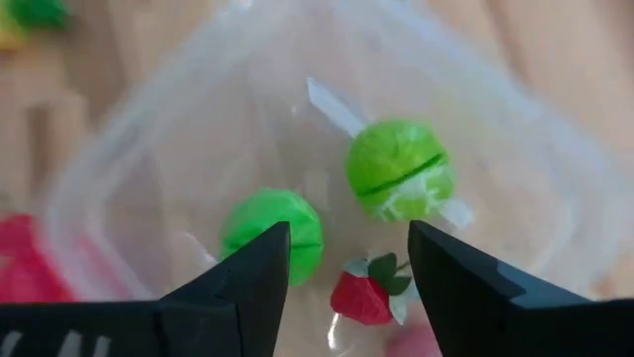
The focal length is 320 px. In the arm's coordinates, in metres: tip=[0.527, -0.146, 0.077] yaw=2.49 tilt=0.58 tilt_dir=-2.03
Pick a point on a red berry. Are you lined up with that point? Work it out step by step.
Red berry: at (360, 298)
Where the gripper would land: (358, 239)
Offset right in the image ≈ 0.001 m
Offset up in the image ≈ -0.028 m
Image right, in the arm's axes = (cos(yaw), sin(yaw)) = (cos(2.49), sin(2.49)) = (-0.795, 0.606)
Image up, in the arm's axes = (-sin(yaw), cos(yaw)) = (-0.606, -0.795)
Move = offset right * image right + offset up * image up = 0.001 * (-0.795, 0.606) + (-0.028) * (-0.606, -0.795) = (0.016, 0.023) m
Goal = tip + move = (0.527, -0.146) + (0.016, 0.023) = (0.543, -0.123) m
Length of the move = sqrt(0.016^2 + 0.023^2) = 0.028 m
Lined up (within 0.02 m)? 0.028 >= 0.02, so no
